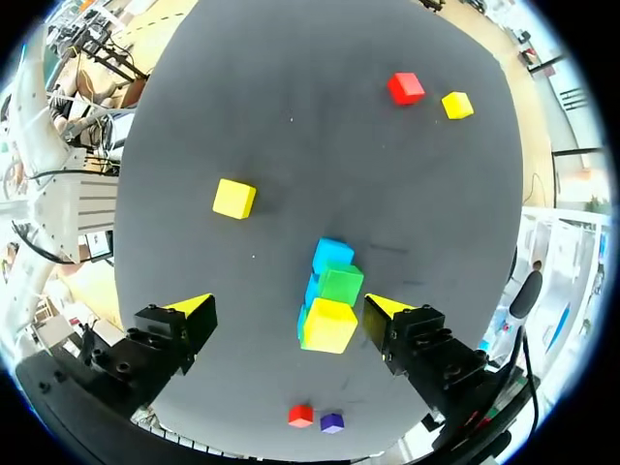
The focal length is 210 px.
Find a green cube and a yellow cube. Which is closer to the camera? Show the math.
Green cube: pixel (341, 280), depth ≈ 15.5 cm
Yellow cube: pixel (233, 201), depth ≈ 17.7 cm
Depths: 15.5 < 17.7
Closer to the camera: green cube
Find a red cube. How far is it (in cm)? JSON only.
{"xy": [405, 87], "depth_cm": 16.4}
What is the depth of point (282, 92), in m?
0.194
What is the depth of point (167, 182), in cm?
20.5
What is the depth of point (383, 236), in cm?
21.1
